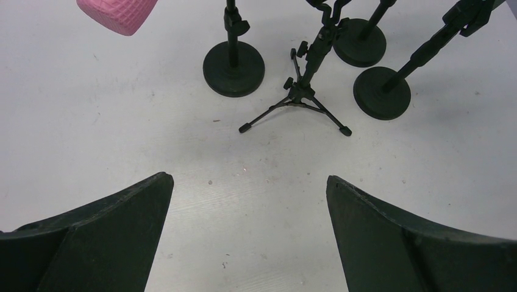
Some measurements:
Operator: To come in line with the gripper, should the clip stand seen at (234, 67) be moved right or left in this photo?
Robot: Right.
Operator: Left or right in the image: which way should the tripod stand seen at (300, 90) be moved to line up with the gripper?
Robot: Left.
